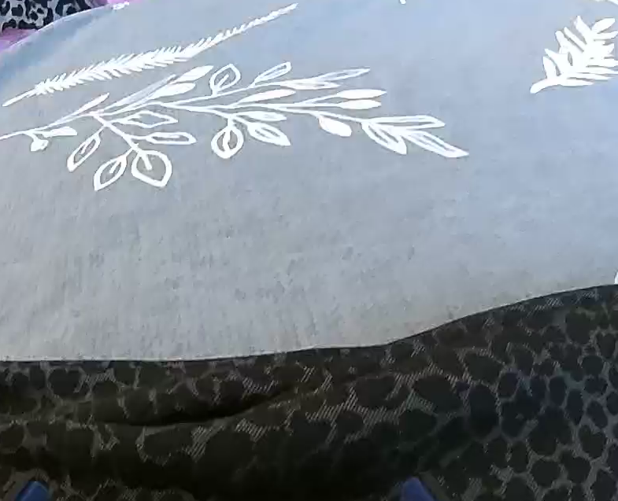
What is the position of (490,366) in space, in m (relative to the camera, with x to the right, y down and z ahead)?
(0.059, 0.034, 0.143)

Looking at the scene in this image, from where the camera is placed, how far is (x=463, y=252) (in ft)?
0.724

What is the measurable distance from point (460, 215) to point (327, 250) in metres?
0.074

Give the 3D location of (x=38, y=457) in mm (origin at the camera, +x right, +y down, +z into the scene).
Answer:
(-87, 65, 127)

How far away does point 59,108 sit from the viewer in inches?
14.77

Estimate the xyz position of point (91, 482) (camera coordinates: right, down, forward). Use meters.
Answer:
(-0.066, 0.071, 0.125)

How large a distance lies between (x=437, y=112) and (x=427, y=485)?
0.891 feet

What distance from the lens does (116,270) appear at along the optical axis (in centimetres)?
22.2

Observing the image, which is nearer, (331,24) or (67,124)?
(67,124)

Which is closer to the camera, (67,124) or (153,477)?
(153,477)

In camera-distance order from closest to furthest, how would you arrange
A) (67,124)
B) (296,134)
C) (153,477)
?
(153,477) < (296,134) < (67,124)

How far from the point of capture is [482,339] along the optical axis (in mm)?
151

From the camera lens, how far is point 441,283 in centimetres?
20.7

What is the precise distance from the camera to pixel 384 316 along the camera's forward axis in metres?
0.195

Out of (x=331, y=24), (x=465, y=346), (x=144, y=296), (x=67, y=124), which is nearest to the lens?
(x=465, y=346)

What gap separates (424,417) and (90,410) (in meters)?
0.110

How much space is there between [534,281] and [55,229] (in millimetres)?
252

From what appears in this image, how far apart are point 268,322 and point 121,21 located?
453 mm

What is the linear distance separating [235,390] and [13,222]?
20.2cm

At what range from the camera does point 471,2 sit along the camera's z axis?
0.485 metres

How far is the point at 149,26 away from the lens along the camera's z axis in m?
0.468

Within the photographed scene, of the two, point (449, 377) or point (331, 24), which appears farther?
point (331, 24)

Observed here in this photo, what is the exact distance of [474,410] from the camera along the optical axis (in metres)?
0.136
